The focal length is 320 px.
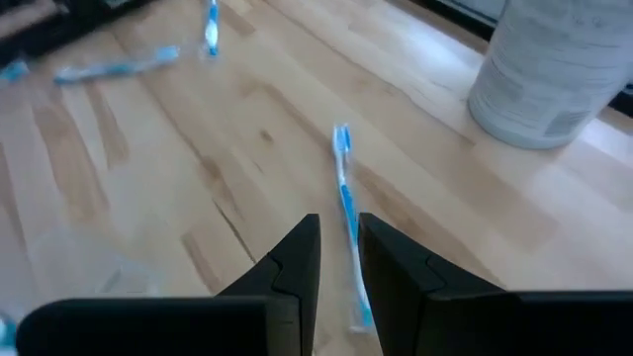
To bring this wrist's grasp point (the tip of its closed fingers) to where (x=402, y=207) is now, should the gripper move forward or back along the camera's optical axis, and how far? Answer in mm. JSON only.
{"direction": "forward", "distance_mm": 179}

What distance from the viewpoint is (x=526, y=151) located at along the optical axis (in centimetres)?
29.9

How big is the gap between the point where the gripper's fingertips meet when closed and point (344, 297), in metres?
0.167

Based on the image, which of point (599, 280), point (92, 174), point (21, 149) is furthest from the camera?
point (21, 149)

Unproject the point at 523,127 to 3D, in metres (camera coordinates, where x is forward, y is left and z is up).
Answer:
(0.278, -0.182, 0.042)

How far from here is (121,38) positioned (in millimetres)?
485

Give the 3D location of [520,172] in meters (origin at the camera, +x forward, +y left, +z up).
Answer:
(0.289, -0.187, 0.003)

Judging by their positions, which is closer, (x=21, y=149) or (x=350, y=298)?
(x=350, y=298)

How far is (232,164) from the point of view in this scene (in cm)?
33.7

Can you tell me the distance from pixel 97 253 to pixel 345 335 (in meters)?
0.244

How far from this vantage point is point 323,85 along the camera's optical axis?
1.238ft

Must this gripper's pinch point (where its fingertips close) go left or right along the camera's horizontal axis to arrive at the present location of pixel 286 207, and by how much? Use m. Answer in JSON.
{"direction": "left", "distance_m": 0.037}

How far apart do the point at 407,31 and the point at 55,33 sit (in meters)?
0.512

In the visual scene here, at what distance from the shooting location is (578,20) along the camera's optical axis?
0.196 metres

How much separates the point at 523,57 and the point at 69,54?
0.586 m

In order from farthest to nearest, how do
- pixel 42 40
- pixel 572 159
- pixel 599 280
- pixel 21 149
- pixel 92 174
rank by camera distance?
pixel 42 40 → pixel 21 149 → pixel 92 174 → pixel 572 159 → pixel 599 280

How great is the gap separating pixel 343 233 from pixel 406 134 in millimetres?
123

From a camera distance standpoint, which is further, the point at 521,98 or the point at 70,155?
the point at 70,155

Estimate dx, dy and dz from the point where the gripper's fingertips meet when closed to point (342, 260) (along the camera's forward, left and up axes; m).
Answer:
(0.162, -0.013, -0.053)

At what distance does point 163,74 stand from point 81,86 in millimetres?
120

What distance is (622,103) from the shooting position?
30.2cm

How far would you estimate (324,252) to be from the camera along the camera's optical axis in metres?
0.276

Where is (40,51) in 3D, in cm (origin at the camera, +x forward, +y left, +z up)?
(47.5, 41.0, 18.4)

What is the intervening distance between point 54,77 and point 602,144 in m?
0.666

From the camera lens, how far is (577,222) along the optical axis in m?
0.261

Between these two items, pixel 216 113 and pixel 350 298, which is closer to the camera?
pixel 350 298

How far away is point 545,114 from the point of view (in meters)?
0.258
